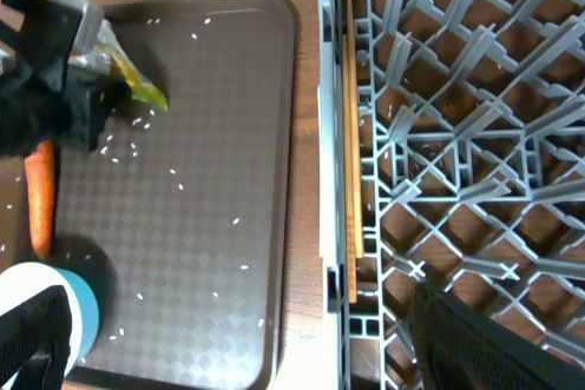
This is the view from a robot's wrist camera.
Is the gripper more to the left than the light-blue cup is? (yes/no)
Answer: no
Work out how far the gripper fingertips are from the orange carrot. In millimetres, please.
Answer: 391 millimeters
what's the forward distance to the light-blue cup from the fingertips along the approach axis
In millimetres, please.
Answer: 223 millimeters
